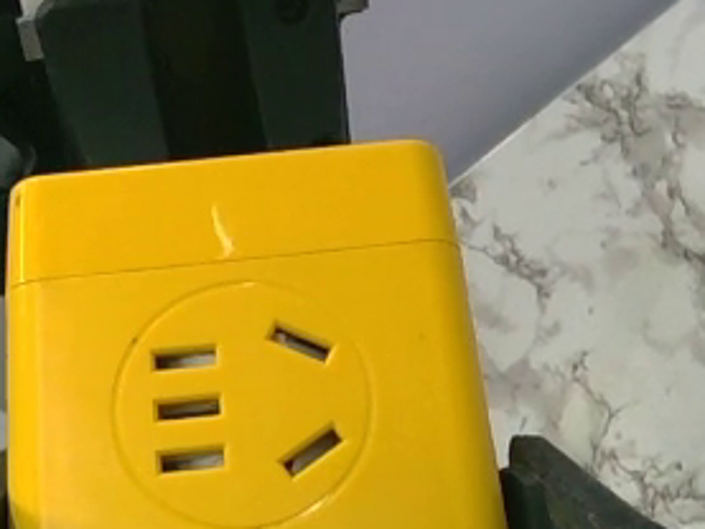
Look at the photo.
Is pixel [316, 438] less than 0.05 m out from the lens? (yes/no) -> No
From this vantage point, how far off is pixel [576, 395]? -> Depth: 57.4 cm.
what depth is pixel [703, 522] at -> Roughly 47.1 cm.
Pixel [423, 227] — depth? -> Pixel [423, 227] sits about 12.7 cm away.
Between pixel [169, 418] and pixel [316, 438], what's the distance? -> Estimated: 1.8 cm.
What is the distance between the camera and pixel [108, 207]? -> 12.7 cm, roughly.
